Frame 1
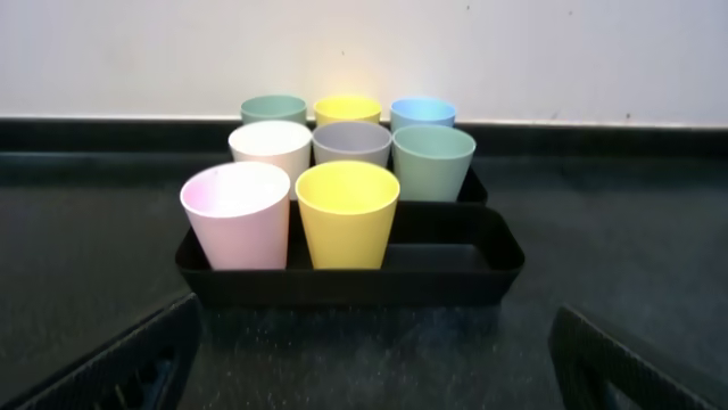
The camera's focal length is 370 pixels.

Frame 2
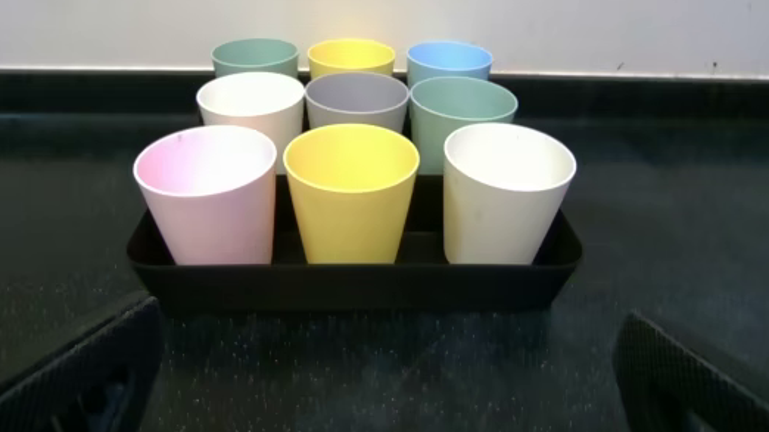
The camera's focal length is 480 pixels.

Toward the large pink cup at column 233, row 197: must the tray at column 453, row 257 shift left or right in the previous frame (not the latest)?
Left.
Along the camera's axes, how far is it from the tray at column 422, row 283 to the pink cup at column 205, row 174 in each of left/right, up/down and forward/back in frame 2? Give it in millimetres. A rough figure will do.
125 millimeters to the left; 61 millimeters up; 17 millimeters forward.
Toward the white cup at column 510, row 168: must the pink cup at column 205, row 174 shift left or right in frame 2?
Right.
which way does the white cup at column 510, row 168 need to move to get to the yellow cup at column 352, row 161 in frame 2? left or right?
Left.
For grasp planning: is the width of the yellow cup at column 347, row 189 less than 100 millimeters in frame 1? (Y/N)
Y.
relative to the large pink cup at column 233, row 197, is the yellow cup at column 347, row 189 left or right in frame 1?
Right.
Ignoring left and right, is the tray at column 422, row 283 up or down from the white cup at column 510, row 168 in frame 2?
Down.
